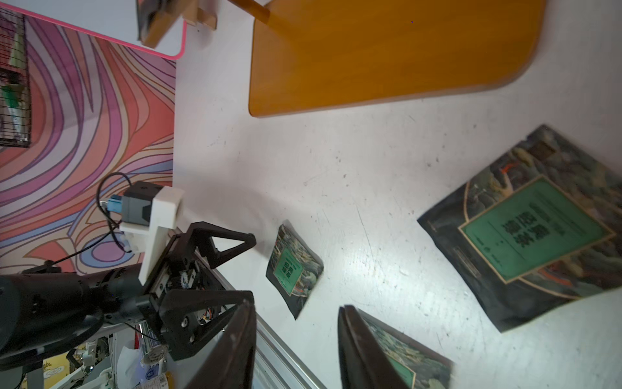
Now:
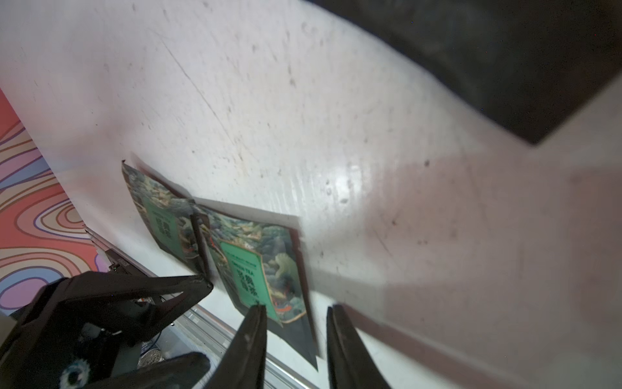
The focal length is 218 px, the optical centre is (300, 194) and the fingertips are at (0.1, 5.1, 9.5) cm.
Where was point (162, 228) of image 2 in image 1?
[286, 269]
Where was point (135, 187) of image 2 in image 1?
[286, 242]
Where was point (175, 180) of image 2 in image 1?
[315, 251]
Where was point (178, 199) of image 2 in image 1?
[315, 262]
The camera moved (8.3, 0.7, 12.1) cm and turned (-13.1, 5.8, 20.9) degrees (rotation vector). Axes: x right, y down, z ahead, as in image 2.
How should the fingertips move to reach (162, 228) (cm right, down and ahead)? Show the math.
Match in image 1: (286, 269)
Lens distortion: small
Corrected for the turn = (286, 269) rotated by (13.1, -5.8, -20.9) degrees = (283, 222)
Disparity in x = 283 - 162 = 121 px
Pixels from centre = 283 - 300 = -17 px
Depth = (focal length * move right - pixels from centre * move ahead) / disparity = (218 * 8.3 - (-17) * 12.1) / 121 = (1809.4 - (-205.7)) / 121 = 2015.1 / 121 = 16.7 cm
Right of the camera ≈ -10.6 cm
Down from the camera ≈ 2.4 cm
From the fingertips = (right, down, depth) - fingertips = (-10.6, 2.4, 16.7) - (0.1, 5.1, 9.5) = (-10.7, -2.7, 7.2) cm
Between the fingers? no
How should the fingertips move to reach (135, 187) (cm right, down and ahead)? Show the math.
Match in image 1: (286, 242)
Lens distortion: small
Corrected for the turn = (286, 242) rotated by (13.1, -5.8, -20.9) degrees = (274, 198)
Disparity in x = 274 - 135 = 139 px
Pixels from centre = 274 - 300 = -26 px
Depth = (focal length * move right - pixels from centre * move ahead) / disparity = (218 * 8.3 - (-26) * 12.1) / 139 = (1809.4 - (-314.6)) / 139 = 2124 / 139 = 15.3 cm
Right of the camera = (x - centre x) * depth / focal length = (135 - 300) * 15.3 / 218 = -11.6 cm
Down from the camera = (y - centre y) * depth / focal length = (187 - 194) * 15.3 / 218 = -0.5 cm
From the fingertips = (right, down, depth) - fingertips = (-11.6, -0.5, 15.3) - (0.1, 5.1, 9.5) = (-11.7, -5.6, 5.8) cm
Between the fingers? no
